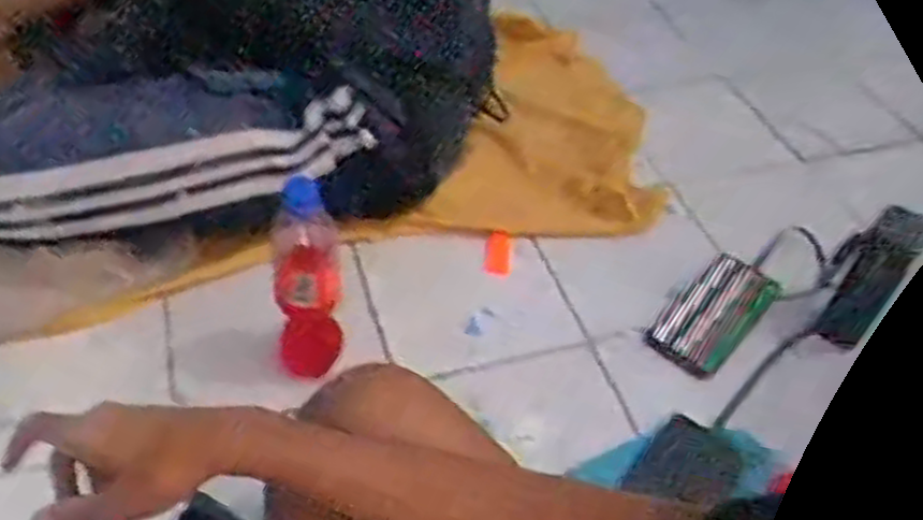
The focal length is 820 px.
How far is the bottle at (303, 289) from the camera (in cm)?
71.0
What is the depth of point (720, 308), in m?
0.877
